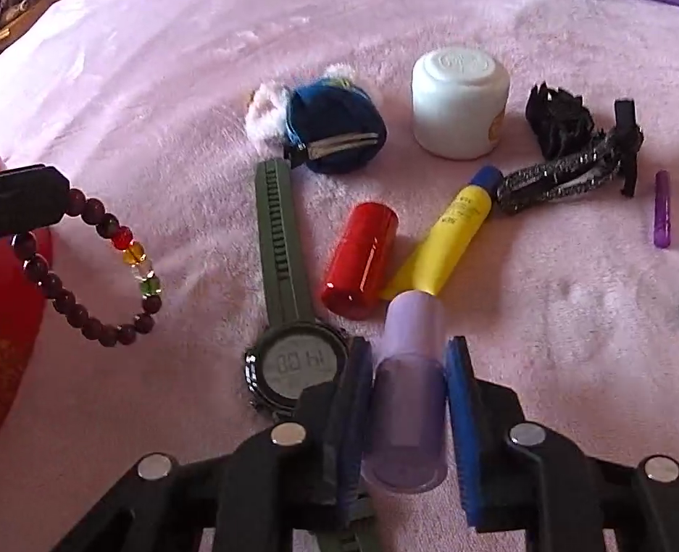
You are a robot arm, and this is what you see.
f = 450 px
Which of the two, point [180, 154] or point [40, 109], is further from the camera?
point [40, 109]
Which of the two, point [314, 424] or point [676, 100], is further from the camera?
point [676, 100]
Which of the two, point [262, 291] or point [515, 383], is further from the camera?
point [262, 291]
Depth of point [249, 1] from the viewer? Measure in centimetres.
46.4 centimetres
